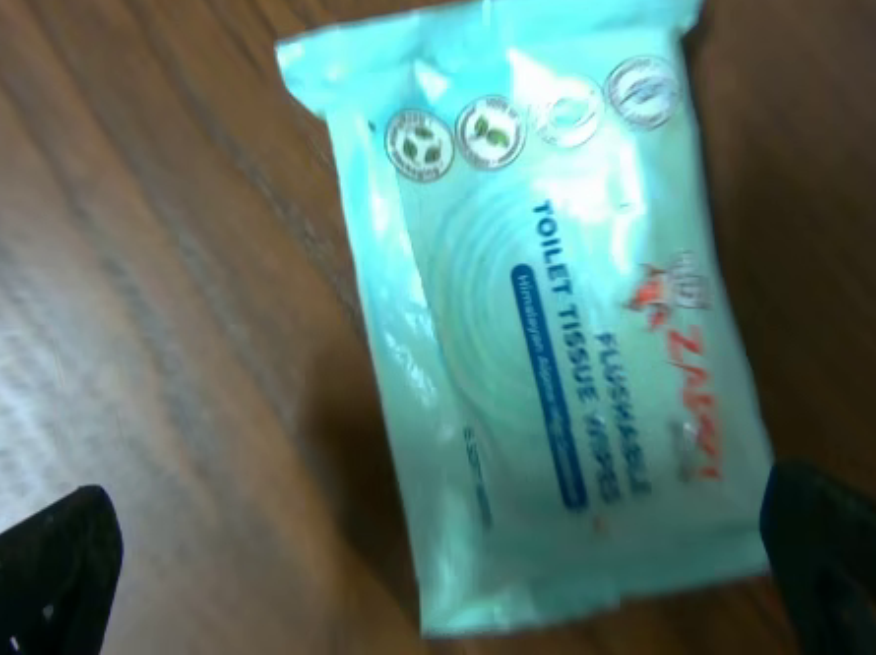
how far ahead of the gripper tips is the mint pouch seen at (x=499, y=101) along its axis
A: 5.9 cm
B: 12.5 cm
A
Is the mint pouch seen at (x=499, y=101) found on the right side of the jaws from the camera's view?
A: No
B: Yes
B
